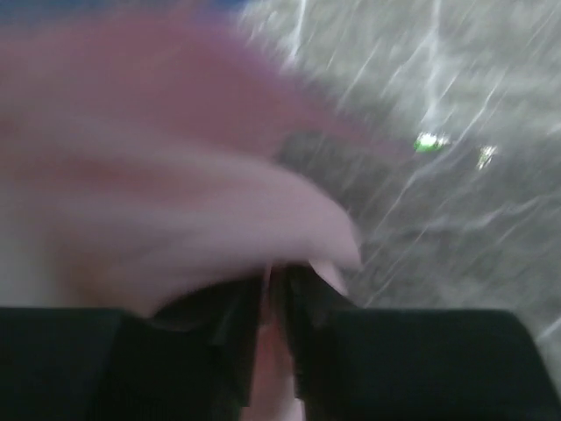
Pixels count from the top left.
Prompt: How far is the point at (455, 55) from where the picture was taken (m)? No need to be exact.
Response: 0.20 m

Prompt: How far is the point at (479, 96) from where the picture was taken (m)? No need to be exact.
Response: 0.19 m

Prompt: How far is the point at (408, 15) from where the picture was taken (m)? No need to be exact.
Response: 0.22 m

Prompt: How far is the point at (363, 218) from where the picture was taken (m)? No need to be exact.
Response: 0.24 m

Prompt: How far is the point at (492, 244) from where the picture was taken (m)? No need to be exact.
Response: 0.19 m

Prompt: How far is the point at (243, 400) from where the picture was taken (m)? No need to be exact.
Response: 0.09 m

